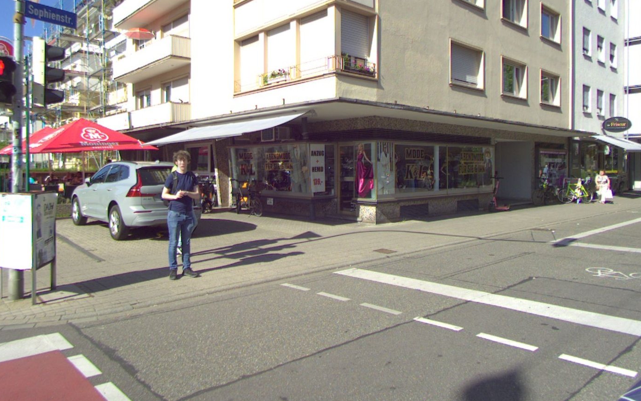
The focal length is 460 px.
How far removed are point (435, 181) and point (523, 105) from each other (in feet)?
19.5

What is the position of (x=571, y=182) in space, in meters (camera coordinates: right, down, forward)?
(11.10, -0.85, 22.08)

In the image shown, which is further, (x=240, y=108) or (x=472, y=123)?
(x=472, y=123)

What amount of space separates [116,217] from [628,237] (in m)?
11.1

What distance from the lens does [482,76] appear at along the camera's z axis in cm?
1685

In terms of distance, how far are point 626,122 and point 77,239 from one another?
2711 centimetres

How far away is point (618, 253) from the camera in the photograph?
29.2 feet

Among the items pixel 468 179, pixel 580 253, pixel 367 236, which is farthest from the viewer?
pixel 468 179

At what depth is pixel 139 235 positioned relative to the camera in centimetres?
993

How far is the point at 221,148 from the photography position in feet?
56.8

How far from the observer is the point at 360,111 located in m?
12.4

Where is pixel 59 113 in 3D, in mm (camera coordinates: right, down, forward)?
(-16501, -5287, 27162)

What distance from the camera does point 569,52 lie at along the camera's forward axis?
22.4 metres

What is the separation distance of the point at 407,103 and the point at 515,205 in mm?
8723

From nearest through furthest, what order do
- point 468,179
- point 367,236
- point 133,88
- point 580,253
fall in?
1. point 580,253
2. point 367,236
3. point 468,179
4. point 133,88

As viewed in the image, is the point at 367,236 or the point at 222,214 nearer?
the point at 367,236

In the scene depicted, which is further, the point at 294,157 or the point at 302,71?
the point at 294,157

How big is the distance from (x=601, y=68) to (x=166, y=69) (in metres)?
22.6

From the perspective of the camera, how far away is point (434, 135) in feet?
47.9

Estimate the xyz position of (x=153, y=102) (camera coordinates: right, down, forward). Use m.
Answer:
(-8.46, -4.73, 22.23)

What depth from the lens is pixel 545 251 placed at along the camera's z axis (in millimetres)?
9137

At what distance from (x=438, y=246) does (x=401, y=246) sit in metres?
0.82

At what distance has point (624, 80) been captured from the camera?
2874cm
